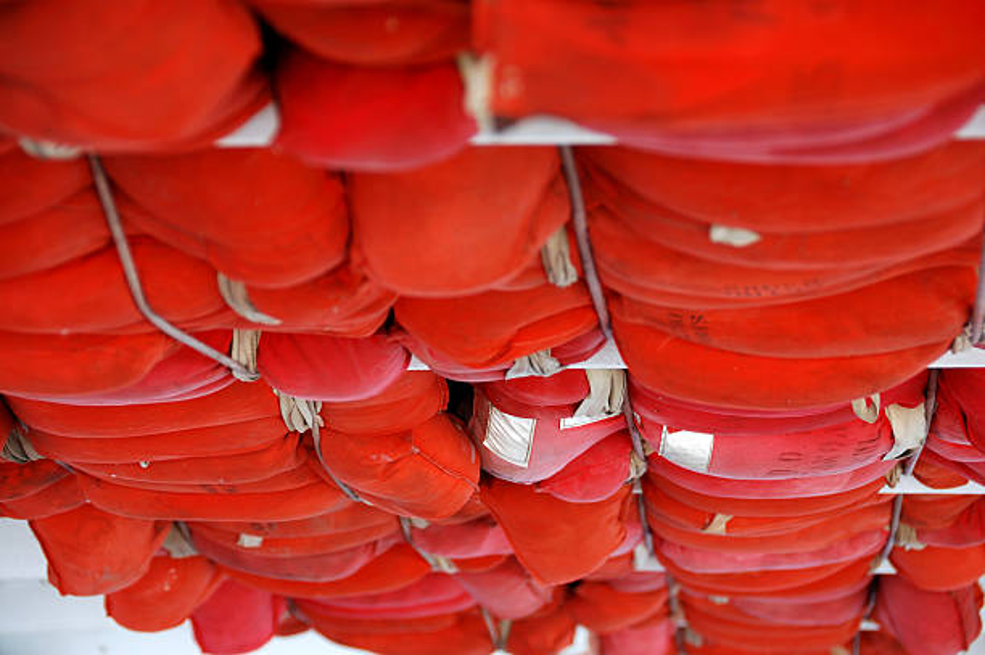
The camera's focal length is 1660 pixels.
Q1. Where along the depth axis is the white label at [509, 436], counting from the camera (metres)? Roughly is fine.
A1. About 2.4m

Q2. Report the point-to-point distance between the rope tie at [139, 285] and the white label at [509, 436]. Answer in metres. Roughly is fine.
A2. About 0.7m

